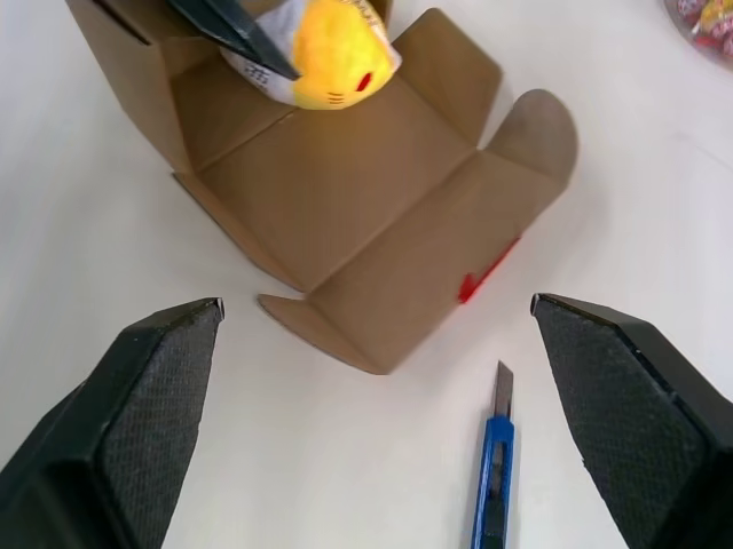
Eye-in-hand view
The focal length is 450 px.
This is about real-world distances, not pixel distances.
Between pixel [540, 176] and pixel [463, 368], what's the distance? ~12.1 cm.
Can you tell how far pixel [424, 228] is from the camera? ~25.3 cm.
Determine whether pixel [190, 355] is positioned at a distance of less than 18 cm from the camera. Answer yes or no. Yes.
